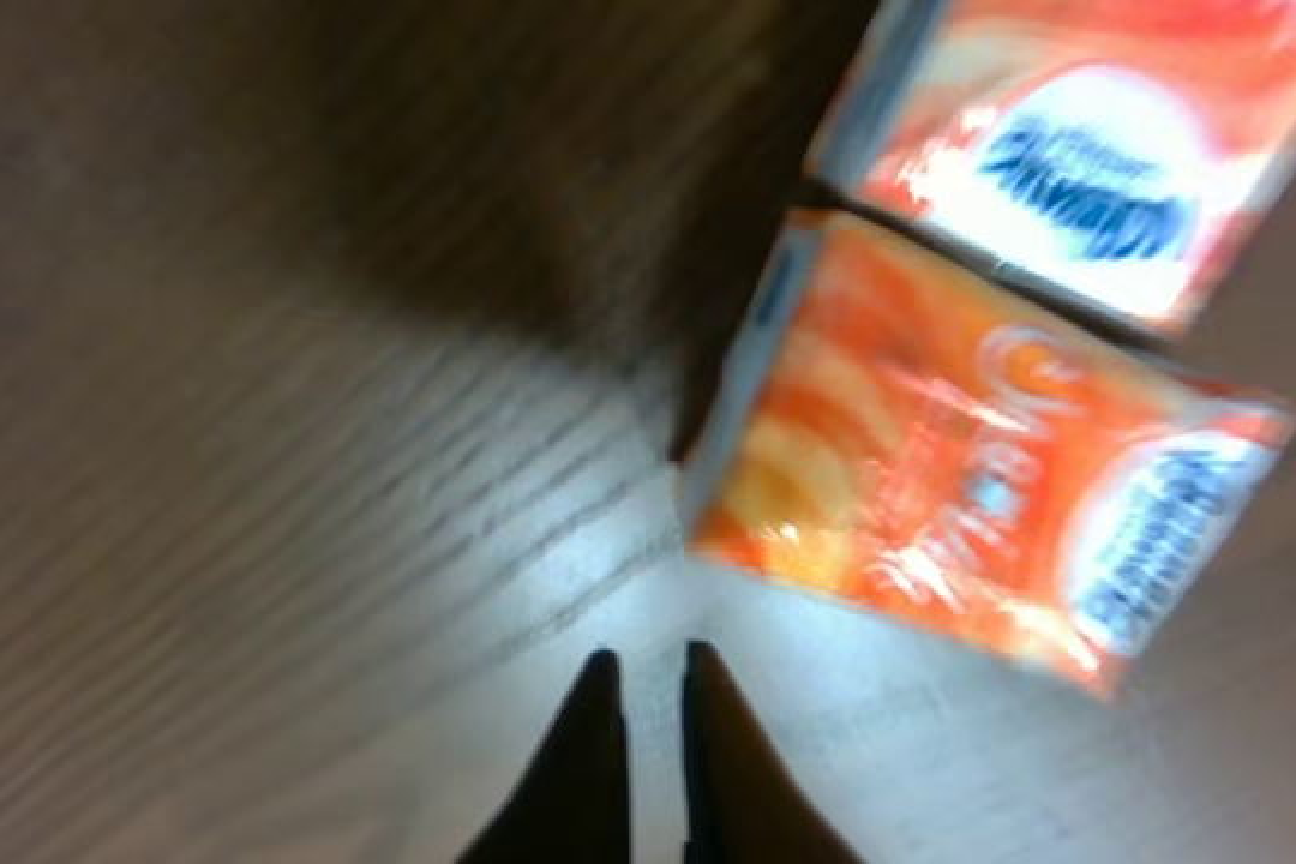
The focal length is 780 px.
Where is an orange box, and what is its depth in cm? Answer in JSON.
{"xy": [963, 471], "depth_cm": 11.1}
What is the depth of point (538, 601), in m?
0.144
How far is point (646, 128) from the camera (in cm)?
11.6
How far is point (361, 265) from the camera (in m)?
0.121
